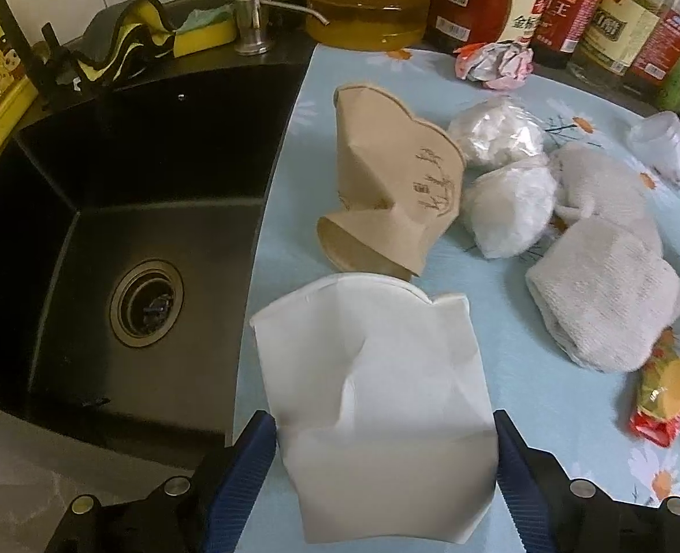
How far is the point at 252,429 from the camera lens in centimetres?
9.7

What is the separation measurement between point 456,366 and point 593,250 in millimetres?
101

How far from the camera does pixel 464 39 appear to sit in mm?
254

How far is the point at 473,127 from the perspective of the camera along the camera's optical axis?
179mm

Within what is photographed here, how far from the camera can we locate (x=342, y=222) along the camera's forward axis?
13.6 centimetres

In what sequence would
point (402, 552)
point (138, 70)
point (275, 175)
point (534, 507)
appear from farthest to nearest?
point (138, 70), point (275, 175), point (402, 552), point (534, 507)

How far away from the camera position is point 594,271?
138 millimetres

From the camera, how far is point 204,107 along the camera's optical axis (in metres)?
0.309

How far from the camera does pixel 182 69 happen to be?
0.279 meters

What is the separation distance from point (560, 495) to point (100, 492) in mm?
204

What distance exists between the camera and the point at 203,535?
58 millimetres

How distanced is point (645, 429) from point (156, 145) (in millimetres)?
490

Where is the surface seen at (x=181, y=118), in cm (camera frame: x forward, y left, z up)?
(31.9, 16.6, 16.6)

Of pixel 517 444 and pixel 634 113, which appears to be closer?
pixel 517 444

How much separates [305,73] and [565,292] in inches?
9.78

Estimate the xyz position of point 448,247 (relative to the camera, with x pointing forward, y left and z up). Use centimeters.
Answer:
(18.5, -5.7, 1.7)

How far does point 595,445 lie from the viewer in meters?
0.134

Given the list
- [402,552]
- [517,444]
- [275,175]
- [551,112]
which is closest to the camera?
[517,444]

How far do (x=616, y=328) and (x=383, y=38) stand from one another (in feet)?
0.949

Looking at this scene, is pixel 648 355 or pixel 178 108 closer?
pixel 648 355

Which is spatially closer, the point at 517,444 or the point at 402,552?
the point at 517,444

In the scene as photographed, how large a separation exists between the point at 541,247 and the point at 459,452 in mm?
142

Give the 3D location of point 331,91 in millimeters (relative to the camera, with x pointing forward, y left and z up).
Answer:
(244, 10, 140)
